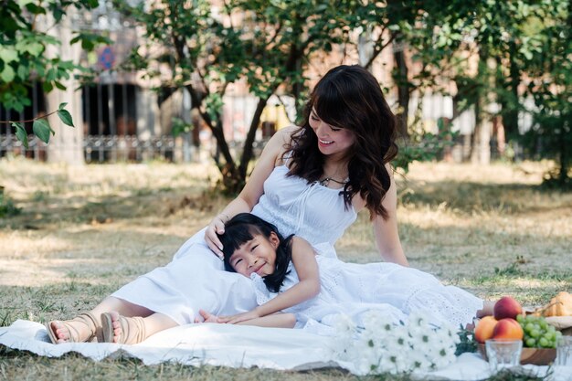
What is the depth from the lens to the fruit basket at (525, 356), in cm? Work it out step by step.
Opposite edges: (479, 352), (555, 357)
Actual size parallel to the image plane ≈ 26.8 cm
Size in pixels = sqrt((555 - 479)^2 + (357 - 352)^2) = 76 px
Focal length ≈ 900 px
Depth = focal length * actual size / size in pixels = 900 * 26.8 / 76 = 317.4 cm
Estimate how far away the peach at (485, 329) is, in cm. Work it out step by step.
Opposite edges: (489, 315), (479, 343)
Actual size parallel to the image plane ≈ 10.6 cm
Size in pixels = sqrt((489 - 479)^2 + (343 - 315)^2) = 30 px
Depth = focal length * actual size / size in pixels = 900 * 10.6 / 30 = 318.0 cm
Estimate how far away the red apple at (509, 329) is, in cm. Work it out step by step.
Opposite edges: (492, 333), (523, 333)
Actual size parallel to the image plane ≈ 11.0 cm
Size in pixels = 523 - 492 = 31 px
Depth = focal length * actual size / size in pixels = 900 * 11.0 / 31 = 319.4 cm
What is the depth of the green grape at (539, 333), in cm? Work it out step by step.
Opposite edges: (523, 333), (561, 334)
Actual size parallel to the image plane ≈ 13.4 cm
Size in pixels = sqrt((561 - 523)^2 + (334 - 333)^2) = 38 px
Depth = focal length * actual size / size in pixels = 900 * 13.4 / 38 = 317.4 cm
